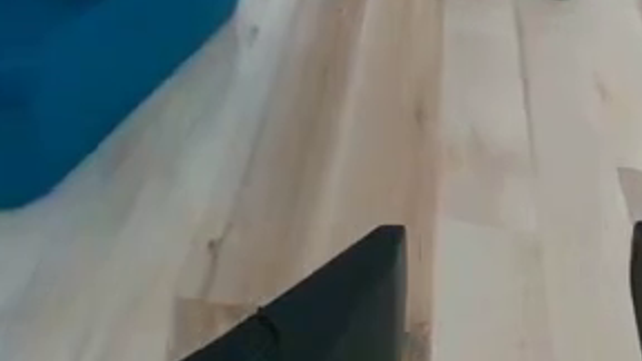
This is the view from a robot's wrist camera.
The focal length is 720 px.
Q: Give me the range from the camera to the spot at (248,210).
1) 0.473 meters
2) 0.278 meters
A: 2
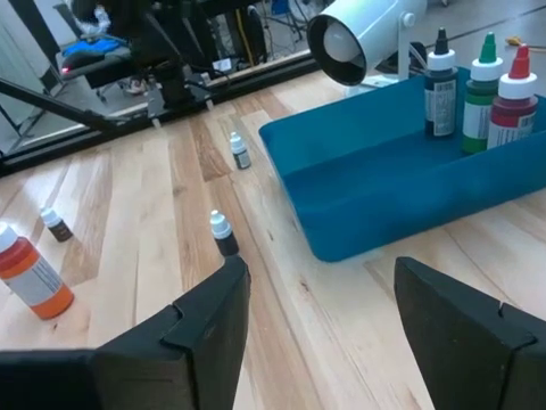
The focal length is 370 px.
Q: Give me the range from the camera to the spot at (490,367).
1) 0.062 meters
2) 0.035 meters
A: 1
